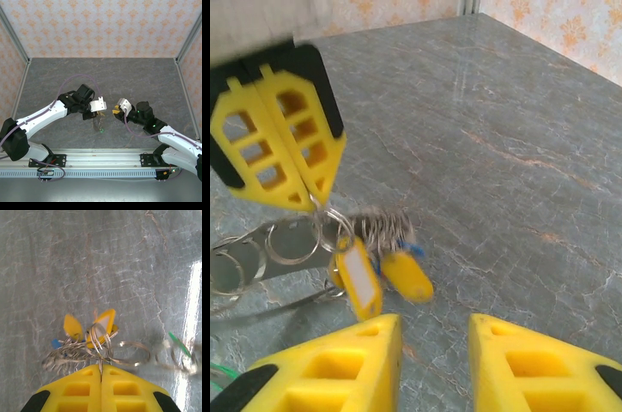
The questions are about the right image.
Operator: left or right to line up w/ the green tag at column 213, row 373? Tell me briefly.
Robot: Left, judging by the image.
Operator: What's the along-axis gap between the gripper tips and the green tag at column 213, row 373? No need to be exact. Tell me briefly.
Robot: Looks like 8 centimeters.
Operator: Check the wrist cam and decide if the hand goes up or down to aim at the green tag at column 213, row 373. Answer in a sentence.
Robot: Shift down, then it points at the green tag at column 213, row 373.
